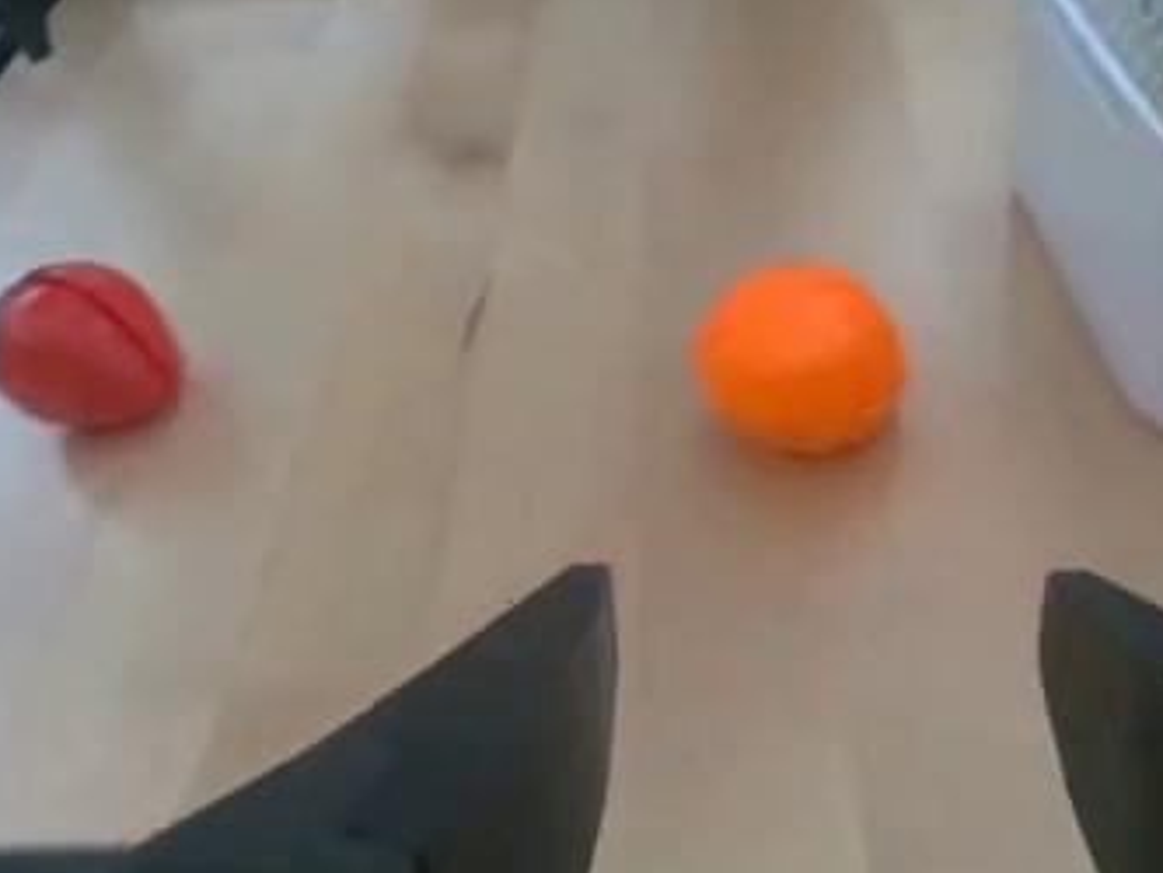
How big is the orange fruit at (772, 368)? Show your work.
Physical span ≈ 4.9 cm
Opposite edges: (706, 391), (895, 328)
Span in the image = √((895 − 706)² + (391 − 328)²) = 199 px
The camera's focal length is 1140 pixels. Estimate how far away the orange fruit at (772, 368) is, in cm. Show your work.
Distance from the camera = focal length × physical span ÷ span in the image = 1140 × 4.9 ÷ 199 = 28.1 cm
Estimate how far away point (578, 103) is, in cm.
42.2
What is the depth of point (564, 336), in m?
0.33
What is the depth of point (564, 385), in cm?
31.9
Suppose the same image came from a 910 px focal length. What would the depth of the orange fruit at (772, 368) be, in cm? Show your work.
Distance from the camera = focal length × physical span ÷ span in the image = 910 × 4.9 ÷ 199 = 22.4 cm
